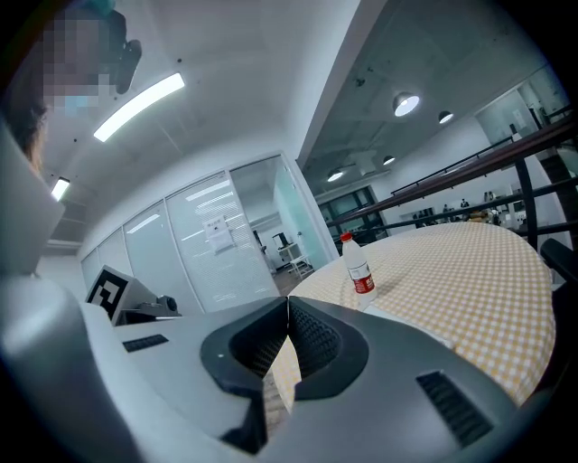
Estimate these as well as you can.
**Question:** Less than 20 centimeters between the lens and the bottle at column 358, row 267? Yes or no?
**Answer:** No.

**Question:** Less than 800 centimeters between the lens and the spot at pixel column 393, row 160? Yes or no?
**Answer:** Yes.

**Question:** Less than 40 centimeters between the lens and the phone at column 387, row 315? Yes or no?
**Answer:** Yes.

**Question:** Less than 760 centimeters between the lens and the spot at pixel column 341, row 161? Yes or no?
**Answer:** Yes.

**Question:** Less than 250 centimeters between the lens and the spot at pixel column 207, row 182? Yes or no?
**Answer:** Yes.

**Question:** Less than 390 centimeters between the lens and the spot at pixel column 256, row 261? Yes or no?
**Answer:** Yes.

